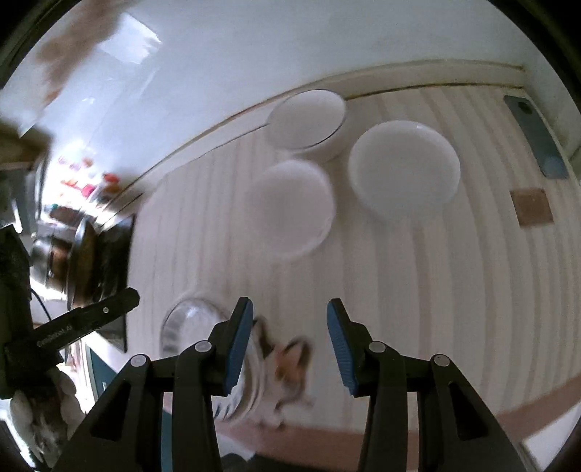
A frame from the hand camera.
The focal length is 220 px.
How far does the camera sit from the surface at <419, 214>? Measure in cm. Round it.
22 centimeters
Is the surface at <334, 101> nearer to the camera than the surface at <429, 302>, or the other way round?
the surface at <429, 302>
Estimate the distance between the camera and the surface at <401, 270>. Measure in cm. Round it.
21 centimeters
From where this photo was taken, how far away is the surface at <291, 197>? Measure in cm. Round it.
28 centimeters
i need the depth for the surface at <414, 162>
Measure in cm. Round it.
22 centimeters
How far does the camera sit from the surface at <398, 339>? Measure in cm. Round it.
20 centimeters
